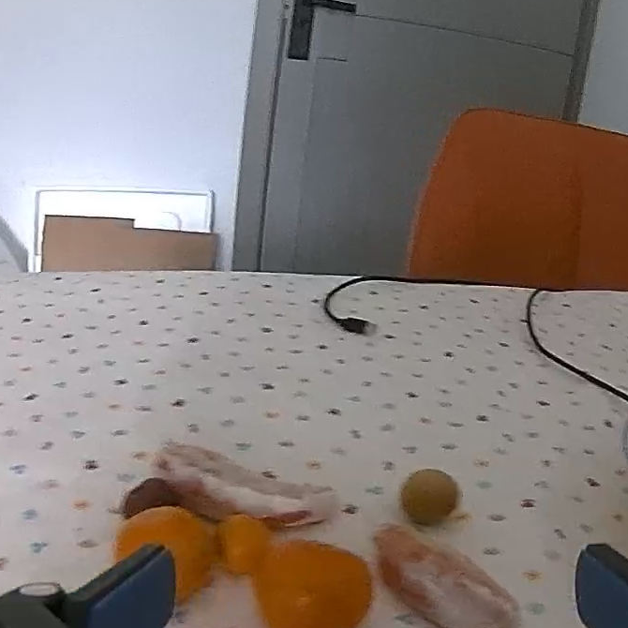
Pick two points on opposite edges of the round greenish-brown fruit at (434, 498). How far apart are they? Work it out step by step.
True size ≈ 2.8 cm
Edges: (399, 498), (460, 498)
Apparent size = 460 - 399 = 61 px
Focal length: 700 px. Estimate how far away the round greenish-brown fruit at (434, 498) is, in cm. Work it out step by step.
Depth = focal length × true size / apparent size = 700 × 2.8 / 61 = 32.1 cm
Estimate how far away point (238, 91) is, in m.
1.583
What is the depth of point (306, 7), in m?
1.506
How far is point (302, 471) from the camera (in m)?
0.348
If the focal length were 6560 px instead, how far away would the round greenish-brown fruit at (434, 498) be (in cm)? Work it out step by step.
Depth = focal length × true size / apparent size = 6560 × 2.8 / 61 = 301.1 cm
